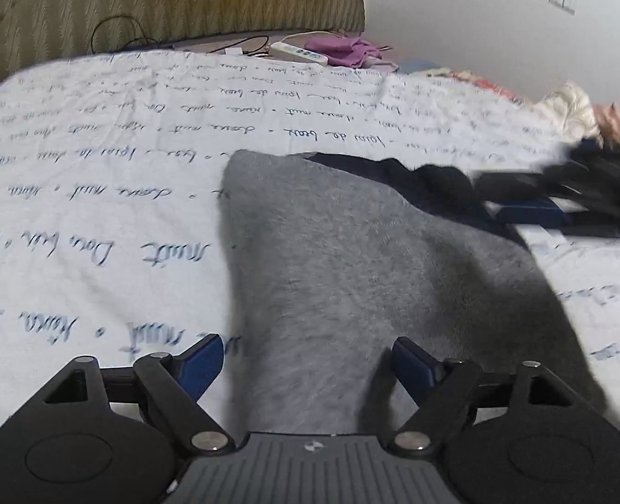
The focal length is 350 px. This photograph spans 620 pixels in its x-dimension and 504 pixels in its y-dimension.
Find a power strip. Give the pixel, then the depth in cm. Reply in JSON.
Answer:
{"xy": [299, 52], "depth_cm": 87.2}

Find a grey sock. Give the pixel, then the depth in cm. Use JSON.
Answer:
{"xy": [344, 264], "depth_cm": 18.3}

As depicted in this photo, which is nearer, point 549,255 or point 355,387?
point 355,387

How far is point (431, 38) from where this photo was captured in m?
1.73

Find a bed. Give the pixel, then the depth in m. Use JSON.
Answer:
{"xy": [85, 190], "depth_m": 0.233}

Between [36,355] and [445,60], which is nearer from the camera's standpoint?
[36,355]

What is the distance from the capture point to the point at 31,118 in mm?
323

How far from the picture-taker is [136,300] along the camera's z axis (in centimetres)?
17.1

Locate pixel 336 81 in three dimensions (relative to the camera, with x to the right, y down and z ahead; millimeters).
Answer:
(47, -306, 566)

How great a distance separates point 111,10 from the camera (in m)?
0.66

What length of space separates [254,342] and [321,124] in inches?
12.81

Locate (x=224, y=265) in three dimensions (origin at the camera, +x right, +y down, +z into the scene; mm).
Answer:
(-51, 8, 202)

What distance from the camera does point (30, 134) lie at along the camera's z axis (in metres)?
0.29

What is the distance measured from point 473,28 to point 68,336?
2.25 metres

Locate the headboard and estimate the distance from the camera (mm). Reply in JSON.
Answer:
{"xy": [168, 0], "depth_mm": 788}

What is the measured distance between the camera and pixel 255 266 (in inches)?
7.08

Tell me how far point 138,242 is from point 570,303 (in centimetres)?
34.4

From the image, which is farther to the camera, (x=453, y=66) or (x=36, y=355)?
(x=453, y=66)

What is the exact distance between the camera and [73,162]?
10.24 inches

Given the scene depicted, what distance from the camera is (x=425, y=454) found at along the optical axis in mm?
56

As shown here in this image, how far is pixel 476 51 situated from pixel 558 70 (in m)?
0.52
